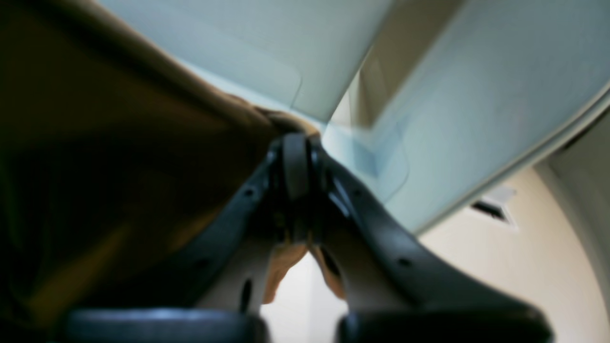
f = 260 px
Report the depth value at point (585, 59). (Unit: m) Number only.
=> 0.285
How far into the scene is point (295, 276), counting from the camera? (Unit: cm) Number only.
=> 37.4
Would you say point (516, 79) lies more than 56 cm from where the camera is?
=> No
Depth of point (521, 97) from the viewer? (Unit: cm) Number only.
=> 34.1
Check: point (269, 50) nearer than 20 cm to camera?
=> No
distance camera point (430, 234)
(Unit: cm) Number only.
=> 53.8
